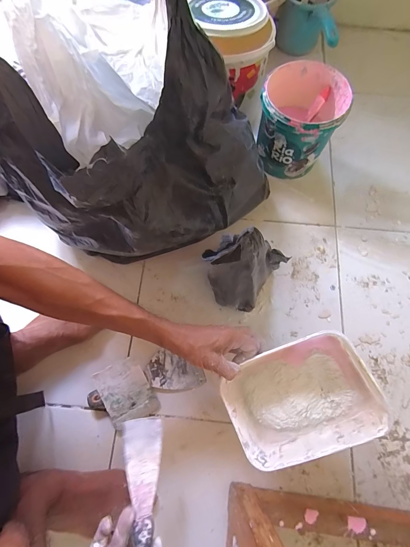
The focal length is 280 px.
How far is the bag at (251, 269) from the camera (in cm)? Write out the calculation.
Edges: (268, 242), (216, 301)
Real size ≈ 12.9 cm
Apparent size = √((268 - 216)² + (301 - 242)²) = 79 px
Distance = focal length · real size / apparent size = 280 · 12.9 / 79 = 45.7 cm
